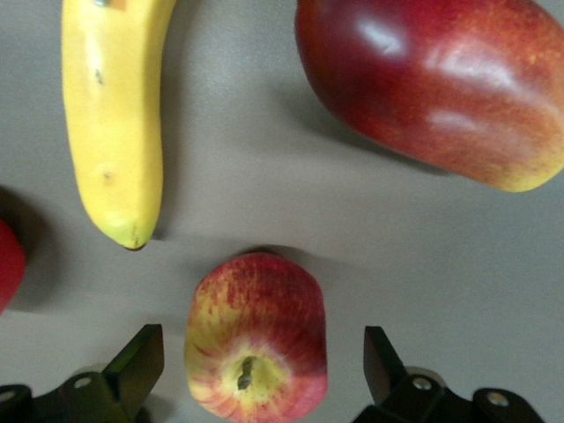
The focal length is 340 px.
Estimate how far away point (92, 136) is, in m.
0.14
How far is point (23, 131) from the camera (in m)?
0.17
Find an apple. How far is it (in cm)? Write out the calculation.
Location: (256, 352)
Edges: (186, 337), (324, 337)
Span in pixels = 324 - 186 = 138 px
Physical span: about 5.8 cm
Depth = focal length * physical span / span in pixels = 340 * 5.8 / 138 = 14.3 cm
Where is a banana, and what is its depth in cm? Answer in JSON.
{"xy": [112, 39], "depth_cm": 12.4}
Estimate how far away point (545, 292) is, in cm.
19.3
